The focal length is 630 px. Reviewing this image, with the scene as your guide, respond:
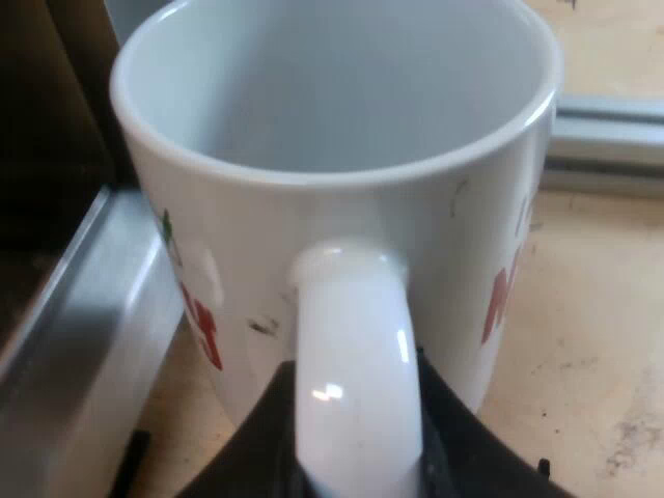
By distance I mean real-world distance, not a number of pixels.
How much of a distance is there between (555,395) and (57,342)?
0.165m

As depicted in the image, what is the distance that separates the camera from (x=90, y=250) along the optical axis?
209 mm

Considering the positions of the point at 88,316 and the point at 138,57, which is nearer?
the point at 138,57

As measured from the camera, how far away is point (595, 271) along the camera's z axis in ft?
0.840

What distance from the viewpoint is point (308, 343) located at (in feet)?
0.300

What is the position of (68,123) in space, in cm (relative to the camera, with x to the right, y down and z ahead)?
(-9.2, -4.6, 21.6)

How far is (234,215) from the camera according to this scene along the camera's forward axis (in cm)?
10.8

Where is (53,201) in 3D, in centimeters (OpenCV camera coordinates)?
(-10.0, -2.0, 22.3)

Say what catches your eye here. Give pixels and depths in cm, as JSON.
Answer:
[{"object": "white mug", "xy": [342, 156], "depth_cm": 18.6}, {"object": "pale metal rail", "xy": [612, 140], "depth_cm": 26.0}]

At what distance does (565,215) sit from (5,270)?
0.217 metres

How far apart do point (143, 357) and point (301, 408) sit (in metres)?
0.140

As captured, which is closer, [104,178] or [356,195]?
[356,195]

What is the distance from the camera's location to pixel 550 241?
26.7 centimetres

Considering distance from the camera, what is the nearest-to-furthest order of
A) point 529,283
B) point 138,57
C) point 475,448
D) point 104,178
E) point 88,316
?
point 475,448 < point 138,57 < point 88,316 < point 104,178 < point 529,283

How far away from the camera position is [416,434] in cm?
8.2

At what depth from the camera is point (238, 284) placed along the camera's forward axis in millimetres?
121

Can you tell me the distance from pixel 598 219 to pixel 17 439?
0.231m

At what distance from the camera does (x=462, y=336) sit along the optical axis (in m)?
0.147
